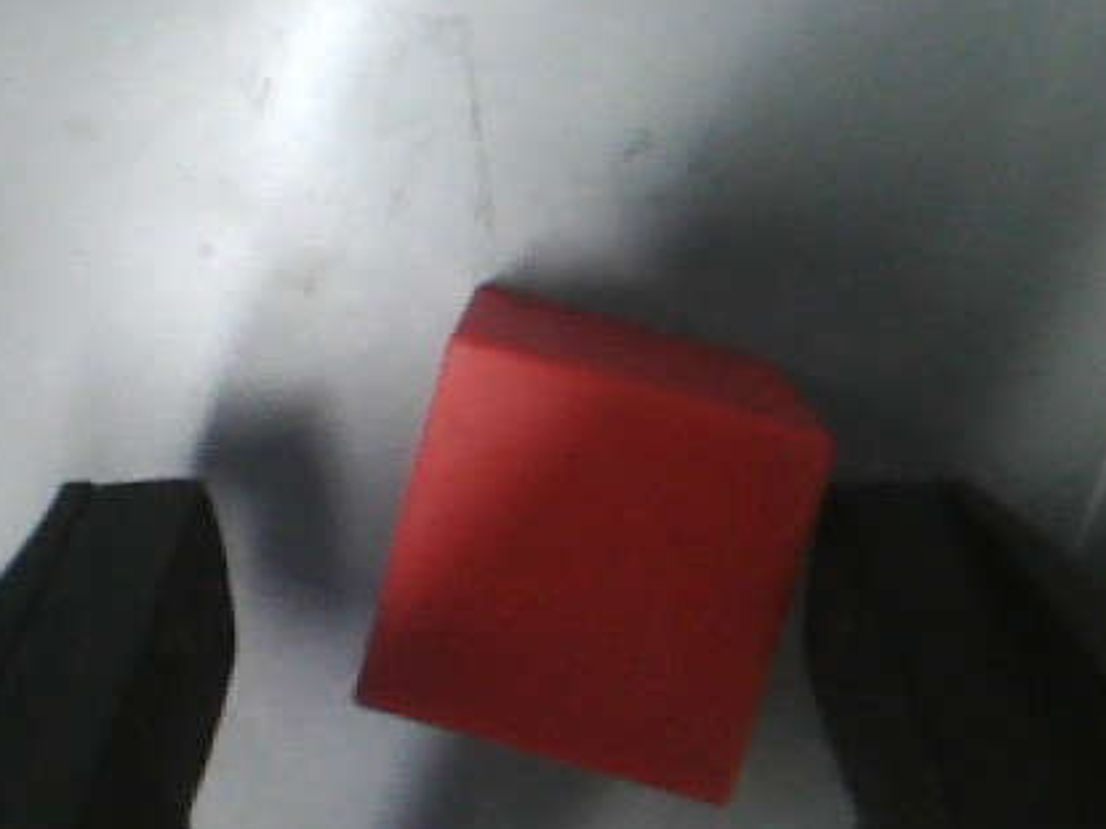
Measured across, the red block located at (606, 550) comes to 0.033 metres.
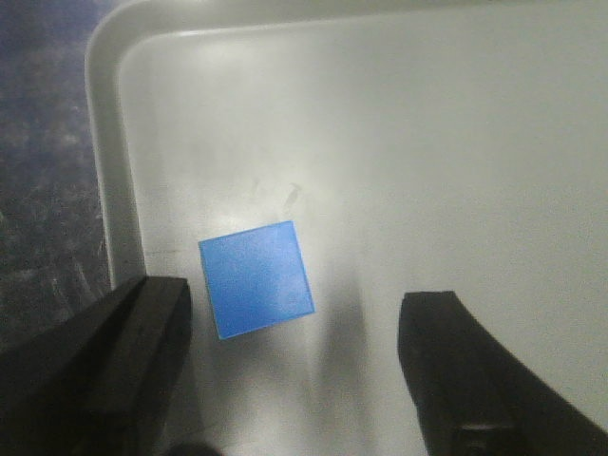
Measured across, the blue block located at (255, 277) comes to 0.035 metres.
